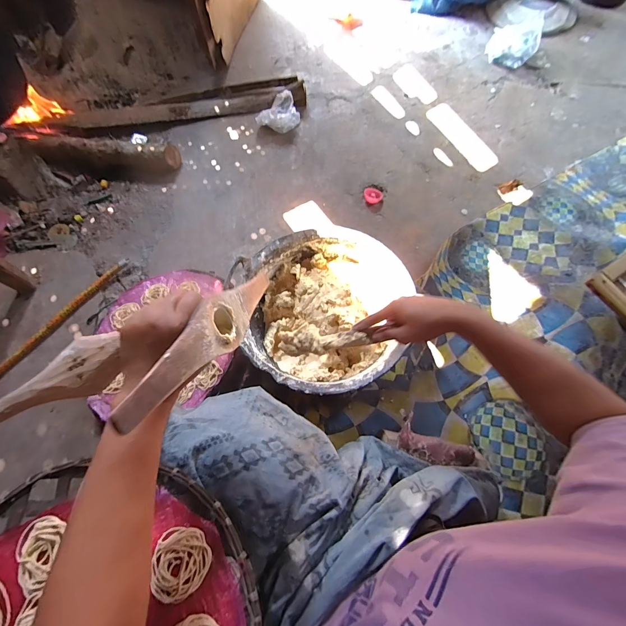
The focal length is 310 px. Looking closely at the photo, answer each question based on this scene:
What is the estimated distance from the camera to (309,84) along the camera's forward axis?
1.371 metres

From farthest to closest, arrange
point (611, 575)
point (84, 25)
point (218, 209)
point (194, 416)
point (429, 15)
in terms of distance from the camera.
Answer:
point (429, 15), point (84, 25), point (218, 209), point (194, 416), point (611, 575)

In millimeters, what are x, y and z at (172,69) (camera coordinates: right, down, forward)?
(-643, -1114, 1440)

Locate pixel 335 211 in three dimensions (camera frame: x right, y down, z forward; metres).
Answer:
(0.075, -0.343, 1.060)

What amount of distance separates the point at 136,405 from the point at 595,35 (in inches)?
86.24

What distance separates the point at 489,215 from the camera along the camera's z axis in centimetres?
103.7

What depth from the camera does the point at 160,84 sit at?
1425mm

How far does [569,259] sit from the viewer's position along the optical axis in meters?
0.953

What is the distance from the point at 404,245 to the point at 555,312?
0.455m

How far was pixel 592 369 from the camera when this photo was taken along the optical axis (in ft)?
2.663

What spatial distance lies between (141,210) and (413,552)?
125.0 cm

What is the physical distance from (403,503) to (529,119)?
55.97 inches

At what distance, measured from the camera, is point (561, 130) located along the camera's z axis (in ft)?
3.716

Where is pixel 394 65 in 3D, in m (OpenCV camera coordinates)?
(0.364, -1.111, 1.410)

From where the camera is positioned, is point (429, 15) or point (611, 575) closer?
point (611, 575)

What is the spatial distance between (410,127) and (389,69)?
15.38 inches

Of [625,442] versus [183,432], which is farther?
[183,432]

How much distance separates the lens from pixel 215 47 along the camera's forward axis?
1321mm

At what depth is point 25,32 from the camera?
1.398m

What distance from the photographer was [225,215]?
1092mm

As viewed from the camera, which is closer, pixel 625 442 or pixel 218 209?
pixel 625 442

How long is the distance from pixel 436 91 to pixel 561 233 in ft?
2.527

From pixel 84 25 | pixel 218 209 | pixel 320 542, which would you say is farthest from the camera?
pixel 84 25
